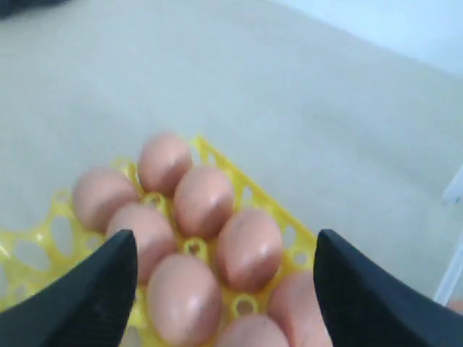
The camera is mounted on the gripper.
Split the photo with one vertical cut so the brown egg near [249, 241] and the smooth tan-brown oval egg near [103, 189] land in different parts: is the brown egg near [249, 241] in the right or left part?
Right.

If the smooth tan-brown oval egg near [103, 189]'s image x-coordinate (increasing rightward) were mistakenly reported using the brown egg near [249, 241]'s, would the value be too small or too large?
Too large.

